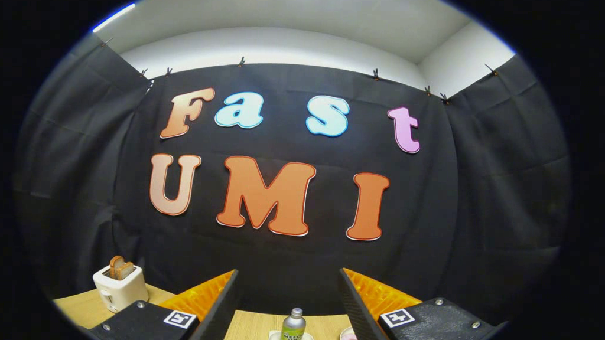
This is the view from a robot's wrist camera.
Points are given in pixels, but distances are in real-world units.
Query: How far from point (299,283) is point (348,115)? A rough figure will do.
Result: 84 centimetres
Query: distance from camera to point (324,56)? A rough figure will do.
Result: 109 centimetres
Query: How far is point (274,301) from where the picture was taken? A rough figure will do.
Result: 60 centimetres
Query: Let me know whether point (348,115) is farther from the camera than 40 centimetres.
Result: yep
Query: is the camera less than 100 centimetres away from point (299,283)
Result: yep
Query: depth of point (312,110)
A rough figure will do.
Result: 82 centimetres
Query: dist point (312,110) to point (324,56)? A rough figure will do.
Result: 66 centimetres
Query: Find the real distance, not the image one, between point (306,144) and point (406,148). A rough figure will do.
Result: 46 centimetres
